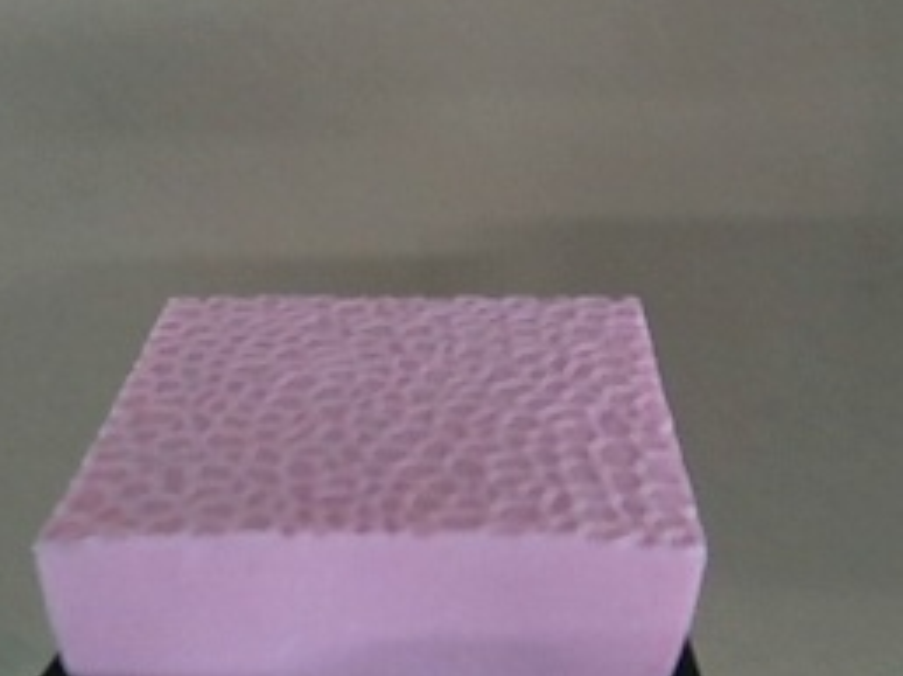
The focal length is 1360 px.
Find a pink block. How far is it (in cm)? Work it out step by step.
Pixel: (372, 544)
Opposite edges: (61, 647), (677, 647)
Size in the image = 677 − 61 = 616 px
Real size ≈ 5.7 cm
Distance from the camera = focal length × real size / size in the image = 1360 × 5.7 / 616 = 12.6 cm
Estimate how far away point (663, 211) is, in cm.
23.1
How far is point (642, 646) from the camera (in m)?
0.127
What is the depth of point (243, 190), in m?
0.232
